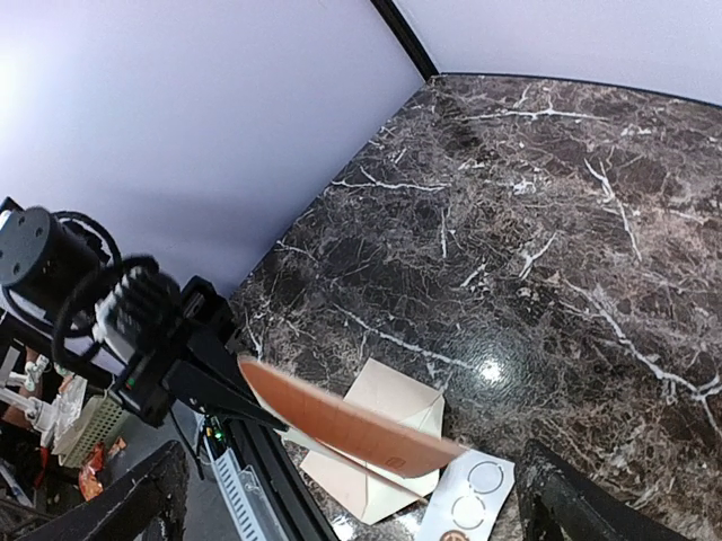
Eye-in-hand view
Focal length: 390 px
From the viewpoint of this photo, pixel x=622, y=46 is 39.8 centimetres away.
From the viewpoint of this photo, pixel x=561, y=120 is 48.2 centimetres away.
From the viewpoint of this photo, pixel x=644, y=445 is 23.1 centimetres away.
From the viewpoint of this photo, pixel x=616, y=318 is 30.5 centimetres away.
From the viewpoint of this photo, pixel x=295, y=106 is 71.9 centimetres away.
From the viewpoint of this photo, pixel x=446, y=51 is 72.6 centimetres away.
